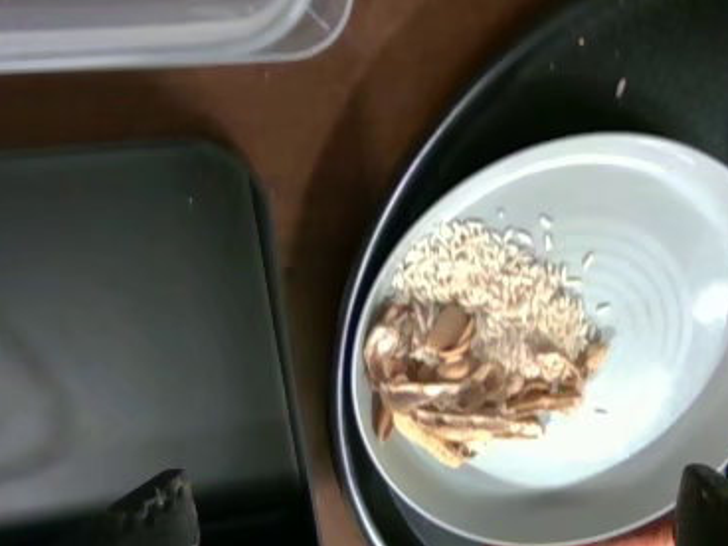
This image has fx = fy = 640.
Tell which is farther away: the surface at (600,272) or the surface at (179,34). The surface at (600,272).
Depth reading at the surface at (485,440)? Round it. 27 cm.
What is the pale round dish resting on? It is resting on a larger, dark round pan or tray with a shiny rim.
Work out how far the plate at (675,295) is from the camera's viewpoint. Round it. 26 cm.
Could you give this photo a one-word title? Grains
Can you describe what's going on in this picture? A camera looks down at a brown surface holding a dark rectangular tray, part of a clear plastic container, and a pale round dish set in a larger dark round one. The pale dish holds a heap of small, rice-like grains beside brown, dried-looking pieces. Dark gripper tips poke in at the bottom corners.
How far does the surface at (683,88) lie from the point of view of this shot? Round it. 23 cm.
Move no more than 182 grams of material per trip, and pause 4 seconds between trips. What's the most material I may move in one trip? You may move at most 182 grams per trip.
